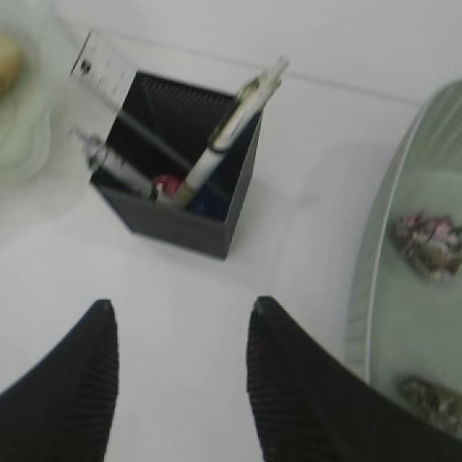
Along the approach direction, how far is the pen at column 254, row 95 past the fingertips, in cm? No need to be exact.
approximately 13 centimetres
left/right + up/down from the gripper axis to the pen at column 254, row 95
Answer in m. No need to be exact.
right by 0.04 metres / up by 0.03 metres
